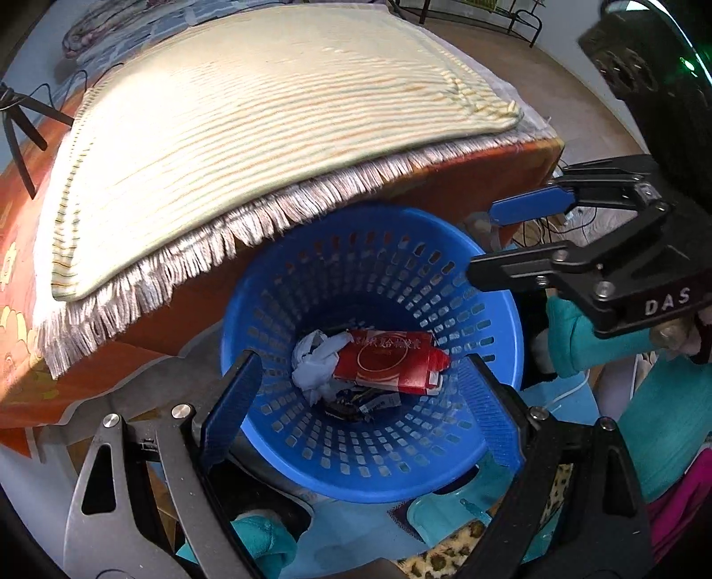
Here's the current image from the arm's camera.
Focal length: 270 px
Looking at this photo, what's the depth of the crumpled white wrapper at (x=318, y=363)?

About 14.4 inches from the camera.

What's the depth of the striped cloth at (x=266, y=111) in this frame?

About 7.5 inches from the camera.

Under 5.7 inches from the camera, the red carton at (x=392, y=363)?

No.

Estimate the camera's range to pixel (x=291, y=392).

Depth: 12.8 inches.

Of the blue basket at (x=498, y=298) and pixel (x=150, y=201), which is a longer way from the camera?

The blue basket at (x=498, y=298), it's more distant.

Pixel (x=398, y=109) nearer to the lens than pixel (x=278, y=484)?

Yes.

